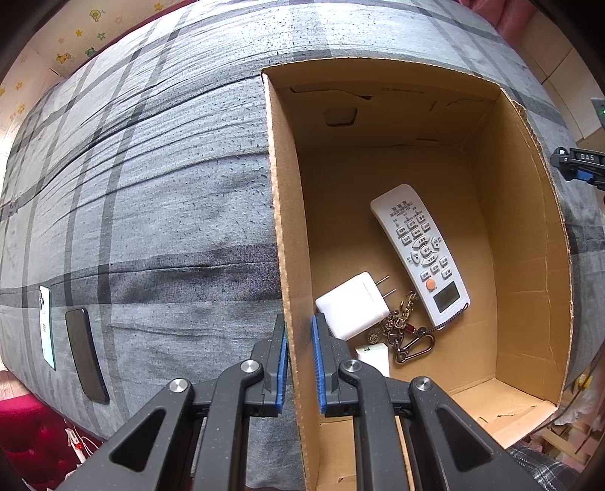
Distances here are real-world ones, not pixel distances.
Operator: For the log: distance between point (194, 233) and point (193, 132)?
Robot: 5.6 in or so.
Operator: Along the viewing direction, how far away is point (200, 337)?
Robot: Point (200, 337) sits about 8.3 in away.
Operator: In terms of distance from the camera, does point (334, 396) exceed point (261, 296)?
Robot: no
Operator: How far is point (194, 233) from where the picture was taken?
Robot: About 8.9 in.
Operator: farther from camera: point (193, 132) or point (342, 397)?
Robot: Farther: point (193, 132)
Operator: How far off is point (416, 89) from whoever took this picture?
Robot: I'd estimate 5.3 in.
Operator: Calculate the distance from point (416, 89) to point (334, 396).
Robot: Best guess: 8.4 in.
